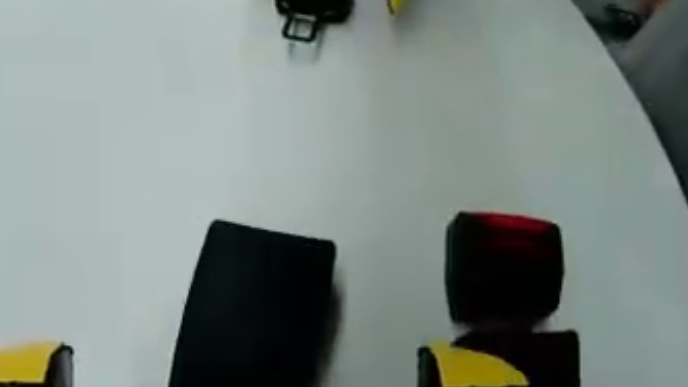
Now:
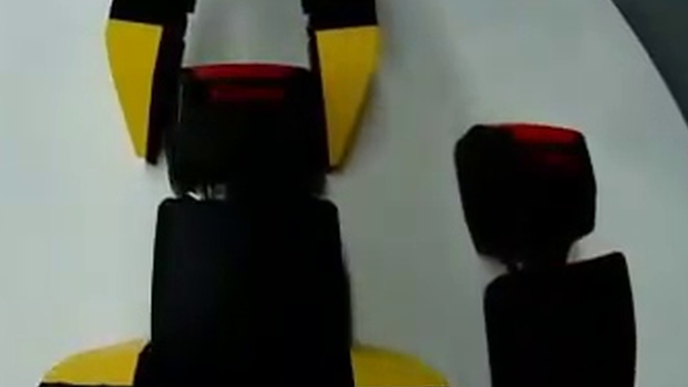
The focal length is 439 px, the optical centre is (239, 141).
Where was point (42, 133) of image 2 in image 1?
[119, 170]
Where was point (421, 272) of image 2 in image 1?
[401, 324]
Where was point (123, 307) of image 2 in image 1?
[160, 312]
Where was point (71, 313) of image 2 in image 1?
[118, 310]
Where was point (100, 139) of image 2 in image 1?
[165, 183]
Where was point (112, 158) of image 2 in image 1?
[172, 199]
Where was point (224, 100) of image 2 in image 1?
moved
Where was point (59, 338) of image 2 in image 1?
[104, 327]
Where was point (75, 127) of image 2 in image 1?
[146, 170]
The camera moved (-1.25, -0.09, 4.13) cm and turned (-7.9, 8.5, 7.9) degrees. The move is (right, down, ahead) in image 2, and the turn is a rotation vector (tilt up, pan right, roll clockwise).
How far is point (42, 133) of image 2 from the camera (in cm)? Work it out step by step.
In image 1: (119, 170)
Lens distortion: too large to triangulate
Estimated depth: about 16.5 cm
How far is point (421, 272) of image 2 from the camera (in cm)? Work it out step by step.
In image 1: (401, 324)
Lens distortion: too large to triangulate
Estimated depth: about 13.5 cm
